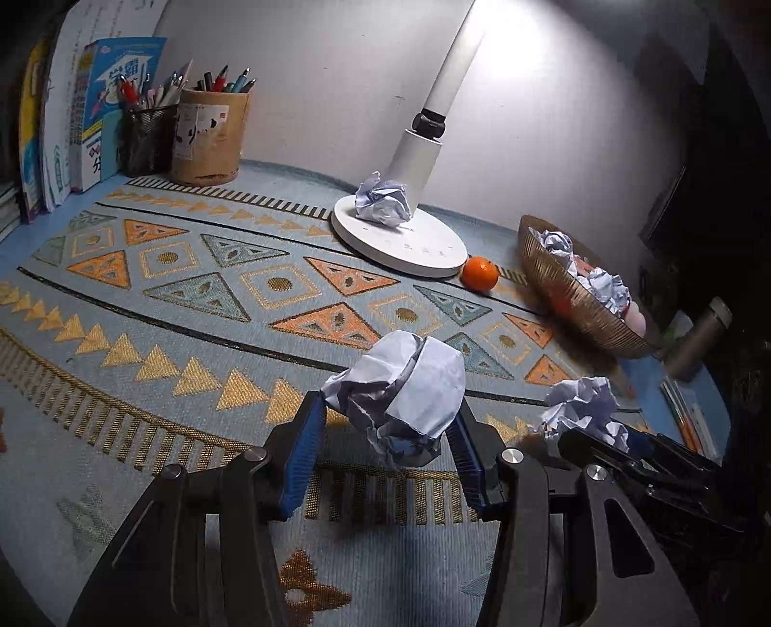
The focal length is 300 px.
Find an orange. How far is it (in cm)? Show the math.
Position in the image: (480, 273)
Edges: (463, 267), (496, 283)
Size in the image = √((496 - 463)² + (283 - 267)²) = 37 px
Real size ≈ 3.7 cm
Distance from the camera = focal length × real size / size in the image = 300 × 3.7 / 37 = 30.0 cm
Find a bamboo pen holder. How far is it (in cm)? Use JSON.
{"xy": [210, 118], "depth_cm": 22.7}
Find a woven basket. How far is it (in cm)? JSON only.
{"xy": [563, 293], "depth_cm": 26.0}
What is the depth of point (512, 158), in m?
0.346
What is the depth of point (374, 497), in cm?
12.4
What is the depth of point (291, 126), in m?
0.320
